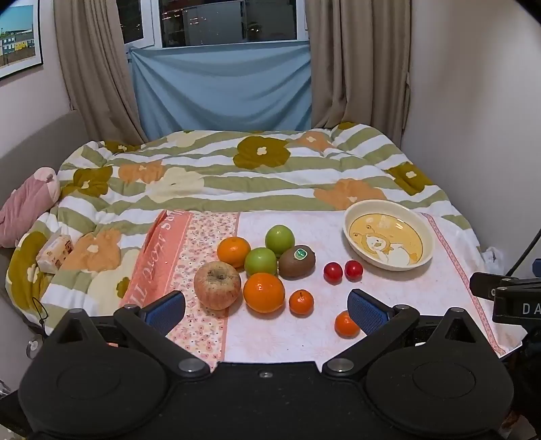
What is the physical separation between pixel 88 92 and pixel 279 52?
121.6cm

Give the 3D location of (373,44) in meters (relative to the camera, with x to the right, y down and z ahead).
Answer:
(0.607, -1.087, 1.026)

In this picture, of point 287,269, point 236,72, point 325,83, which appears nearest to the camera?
point 287,269

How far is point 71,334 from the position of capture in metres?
0.071

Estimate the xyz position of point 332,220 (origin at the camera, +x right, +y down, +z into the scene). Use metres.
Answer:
(0.141, -0.034, 0.525)

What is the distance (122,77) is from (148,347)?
5.422 ft

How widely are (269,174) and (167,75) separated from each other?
1.033 meters

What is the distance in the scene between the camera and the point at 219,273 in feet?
1.177

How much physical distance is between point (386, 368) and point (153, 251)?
46.1 centimetres

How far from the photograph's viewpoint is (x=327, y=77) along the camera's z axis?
115.6 cm

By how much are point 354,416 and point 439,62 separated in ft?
4.955

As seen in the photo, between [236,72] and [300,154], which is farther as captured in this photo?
[236,72]

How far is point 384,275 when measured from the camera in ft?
1.337

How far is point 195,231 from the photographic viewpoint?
0.511m

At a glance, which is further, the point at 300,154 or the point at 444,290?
the point at 300,154

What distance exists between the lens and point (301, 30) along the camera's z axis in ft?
3.752

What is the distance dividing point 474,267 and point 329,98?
1.201m

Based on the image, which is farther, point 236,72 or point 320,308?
point 236,72

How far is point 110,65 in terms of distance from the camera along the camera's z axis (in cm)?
101.1

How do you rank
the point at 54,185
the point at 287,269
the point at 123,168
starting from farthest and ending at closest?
the point at 123,168 → the point at 54,185 → the point at 287,269

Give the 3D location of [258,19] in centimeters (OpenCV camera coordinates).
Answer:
(-4.4, -131.6, 111.0)

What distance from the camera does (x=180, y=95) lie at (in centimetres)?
137.6

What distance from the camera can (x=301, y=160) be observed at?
1007mm
